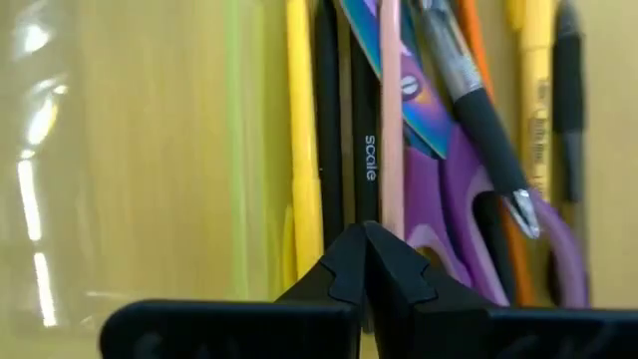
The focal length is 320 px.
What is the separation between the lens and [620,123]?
0.14m

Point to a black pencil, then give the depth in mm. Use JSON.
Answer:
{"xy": [364, 150], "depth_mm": 119}

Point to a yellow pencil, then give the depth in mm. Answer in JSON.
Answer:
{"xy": [302, 150], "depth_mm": 115}

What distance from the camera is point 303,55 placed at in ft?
0.39

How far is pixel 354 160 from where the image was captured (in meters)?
0.12

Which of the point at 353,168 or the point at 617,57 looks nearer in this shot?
the point at 353,168

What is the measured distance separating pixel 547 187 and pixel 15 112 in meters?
0.24

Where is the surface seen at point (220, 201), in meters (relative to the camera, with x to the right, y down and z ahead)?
(-0.045, 0.009, 0.143)

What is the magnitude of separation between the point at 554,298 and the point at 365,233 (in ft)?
0.33

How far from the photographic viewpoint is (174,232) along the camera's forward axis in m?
0.14

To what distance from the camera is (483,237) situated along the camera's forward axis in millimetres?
123

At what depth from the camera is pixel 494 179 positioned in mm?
116

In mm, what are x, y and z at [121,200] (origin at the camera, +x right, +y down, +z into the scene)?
(-89, 8, 142)

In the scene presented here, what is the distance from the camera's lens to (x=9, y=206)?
0.465 ft

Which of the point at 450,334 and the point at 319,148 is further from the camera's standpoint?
the point at 319,148

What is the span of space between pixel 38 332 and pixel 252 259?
0.10m

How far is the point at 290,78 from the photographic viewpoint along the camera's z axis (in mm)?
120

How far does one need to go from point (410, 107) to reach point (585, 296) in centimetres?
10.0
